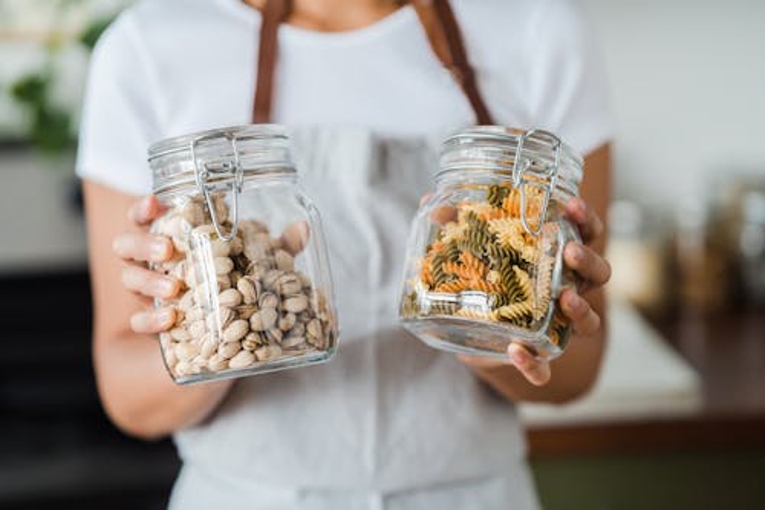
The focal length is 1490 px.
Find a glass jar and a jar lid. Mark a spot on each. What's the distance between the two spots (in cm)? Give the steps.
Glass jar: pixel (240, 256), depth ≈ 89.7 cm
Jar lid: pixel (219, 155), depth ≈ 90.5 cm
Offset in the image plane ≈ 6.3 cm
Depth offset = 90.5 − 89.7 = 0.8 cm
Straight-line distance = √(offset in the image plane² + depth offset²) = √(6.3² + 0.8²) = 6.4 cm
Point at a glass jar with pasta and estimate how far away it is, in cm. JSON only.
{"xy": [494, 245], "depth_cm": 88.4}
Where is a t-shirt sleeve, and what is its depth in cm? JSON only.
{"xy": [118, 112], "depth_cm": 105.6}
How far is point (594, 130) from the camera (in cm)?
106.8
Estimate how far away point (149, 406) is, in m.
1.046
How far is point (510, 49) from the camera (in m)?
1.074
